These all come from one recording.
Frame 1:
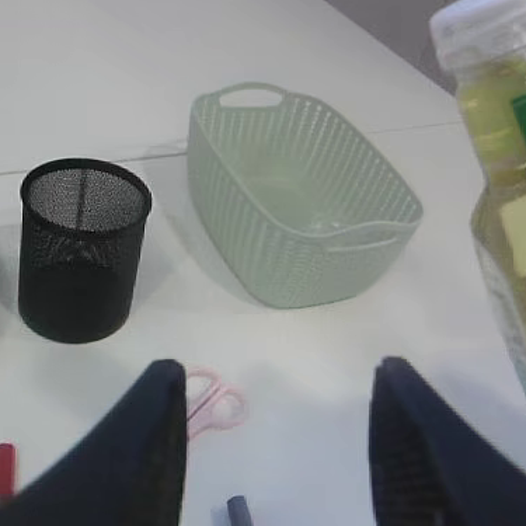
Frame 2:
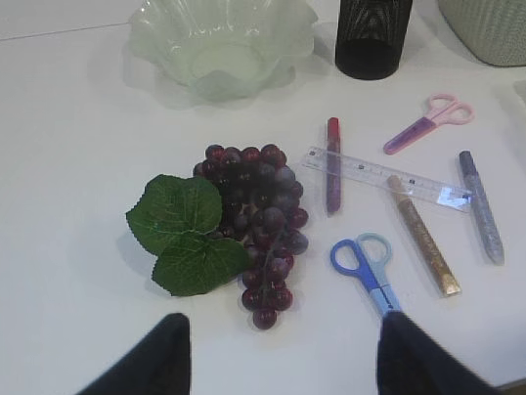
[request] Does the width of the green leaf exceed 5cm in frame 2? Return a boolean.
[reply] true
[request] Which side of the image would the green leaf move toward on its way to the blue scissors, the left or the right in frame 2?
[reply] right
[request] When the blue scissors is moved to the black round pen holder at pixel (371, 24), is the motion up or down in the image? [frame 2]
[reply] up
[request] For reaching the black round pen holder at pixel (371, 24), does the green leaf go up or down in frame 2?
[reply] up
